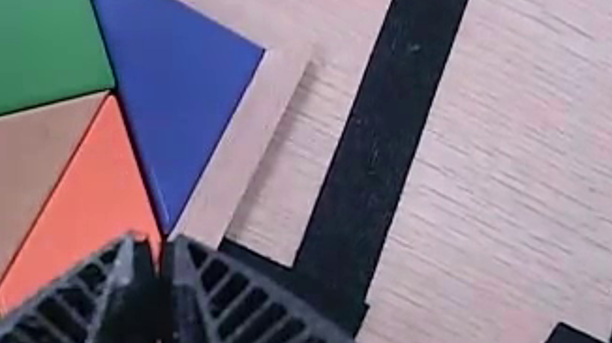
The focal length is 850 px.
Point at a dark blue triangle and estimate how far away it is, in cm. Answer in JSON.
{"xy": [166, 75], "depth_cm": 18.8}
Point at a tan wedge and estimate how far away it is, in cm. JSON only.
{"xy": [17, 180], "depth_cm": 17.4}
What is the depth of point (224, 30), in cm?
19.4
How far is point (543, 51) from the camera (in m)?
0.220
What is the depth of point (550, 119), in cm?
21.5
